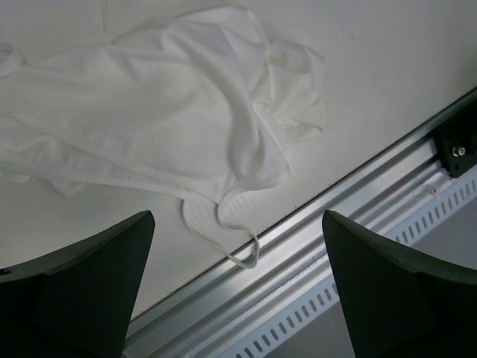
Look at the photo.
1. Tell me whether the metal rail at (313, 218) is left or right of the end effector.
right
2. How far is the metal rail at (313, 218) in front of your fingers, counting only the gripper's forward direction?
about 8.9 centimetres
